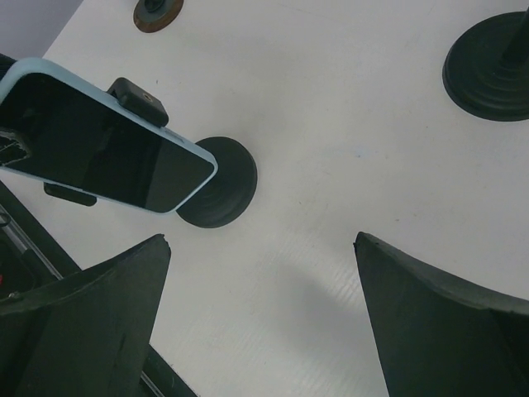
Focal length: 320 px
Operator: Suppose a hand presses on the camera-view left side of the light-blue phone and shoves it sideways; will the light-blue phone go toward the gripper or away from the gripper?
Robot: Toward the gripper.
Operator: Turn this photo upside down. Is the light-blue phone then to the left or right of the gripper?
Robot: Right.
